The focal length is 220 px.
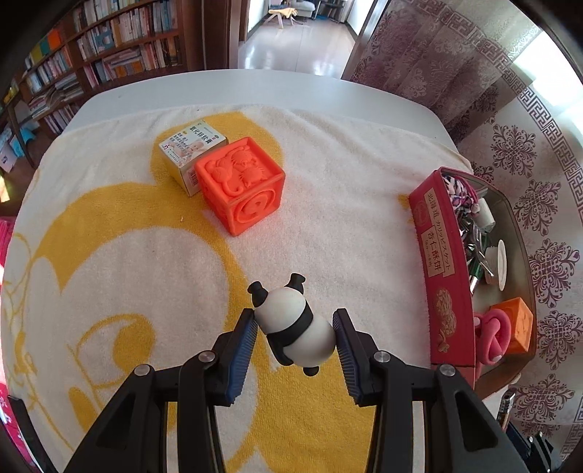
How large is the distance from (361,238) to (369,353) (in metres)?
0.14

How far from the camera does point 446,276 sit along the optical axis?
0.18 m

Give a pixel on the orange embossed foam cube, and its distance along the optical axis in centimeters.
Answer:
[241, 189], 14.9 centimeters

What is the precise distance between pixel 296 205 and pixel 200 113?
0.19 m

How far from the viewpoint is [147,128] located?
0.701ft

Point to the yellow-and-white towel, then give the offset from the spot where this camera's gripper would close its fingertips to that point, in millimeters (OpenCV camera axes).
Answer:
(128, 255), offset (-154, -35, 35)

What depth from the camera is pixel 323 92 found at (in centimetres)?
29.1

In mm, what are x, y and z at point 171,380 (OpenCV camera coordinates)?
(-46, 46, 65)

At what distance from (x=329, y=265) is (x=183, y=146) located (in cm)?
16.7

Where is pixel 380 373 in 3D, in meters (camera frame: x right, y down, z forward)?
(0.031, 0.042, 0.069)

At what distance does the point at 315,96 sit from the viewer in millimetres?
282

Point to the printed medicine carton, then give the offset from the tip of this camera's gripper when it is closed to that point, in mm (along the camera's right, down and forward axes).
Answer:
(191, 149), offset (-87, -125, 29)

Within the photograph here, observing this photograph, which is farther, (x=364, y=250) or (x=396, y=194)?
(x=396, y=194)

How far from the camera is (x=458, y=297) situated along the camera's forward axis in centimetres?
15.7

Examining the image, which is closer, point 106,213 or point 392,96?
point 106,213

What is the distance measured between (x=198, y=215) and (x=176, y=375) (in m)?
0.15

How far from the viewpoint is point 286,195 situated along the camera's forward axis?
210 mm

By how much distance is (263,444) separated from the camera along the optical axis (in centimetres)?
13.5

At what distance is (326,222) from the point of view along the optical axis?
0.681 feet

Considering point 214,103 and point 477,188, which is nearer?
point 477,188

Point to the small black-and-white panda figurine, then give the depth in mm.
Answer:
(293, 328), 101 mm
